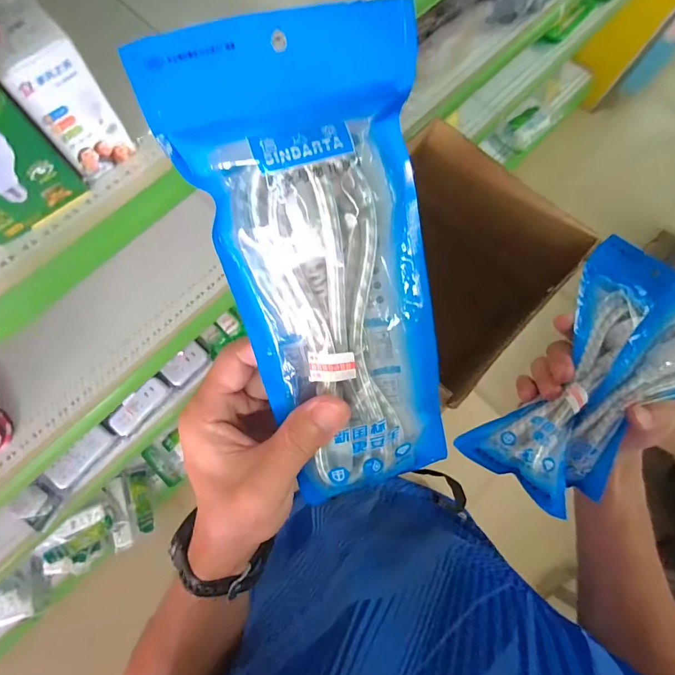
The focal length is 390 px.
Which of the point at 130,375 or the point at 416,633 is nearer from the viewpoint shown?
the point at 416,633

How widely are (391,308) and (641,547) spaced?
0.363 m

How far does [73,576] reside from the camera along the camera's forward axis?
1.203 meters

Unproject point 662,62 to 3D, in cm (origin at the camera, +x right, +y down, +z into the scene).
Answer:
(130.0, -110.2, 160.8)

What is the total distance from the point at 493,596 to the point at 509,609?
0.017m

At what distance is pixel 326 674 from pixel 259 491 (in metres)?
0.129

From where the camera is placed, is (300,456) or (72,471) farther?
(72,471)

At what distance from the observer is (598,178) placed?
6.331ft

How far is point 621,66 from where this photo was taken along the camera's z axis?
174.6 centimetres

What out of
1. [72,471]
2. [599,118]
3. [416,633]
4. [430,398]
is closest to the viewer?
[430,398]

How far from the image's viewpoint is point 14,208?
0.356 metres

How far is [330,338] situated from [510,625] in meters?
0.227

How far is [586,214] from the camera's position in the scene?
6.574 feet

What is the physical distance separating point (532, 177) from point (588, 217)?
0.345 metres

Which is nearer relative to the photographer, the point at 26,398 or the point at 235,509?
the point at 235,509

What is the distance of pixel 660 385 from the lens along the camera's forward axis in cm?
30.9

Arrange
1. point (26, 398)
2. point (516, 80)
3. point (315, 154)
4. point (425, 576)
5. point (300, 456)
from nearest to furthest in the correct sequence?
point (315, 154)
point (300, 456)
point (425, 576)
point (26, 398)
point (516, 80)

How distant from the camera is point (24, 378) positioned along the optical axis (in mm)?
652

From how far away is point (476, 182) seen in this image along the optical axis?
32.05 inches

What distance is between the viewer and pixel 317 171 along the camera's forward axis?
0.503ft

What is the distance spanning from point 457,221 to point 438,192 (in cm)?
7.9

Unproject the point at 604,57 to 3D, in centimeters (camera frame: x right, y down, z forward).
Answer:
(118.1, -124.3, 177.1)

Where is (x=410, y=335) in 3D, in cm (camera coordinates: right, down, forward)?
(3.7, -0.1, 20.2)
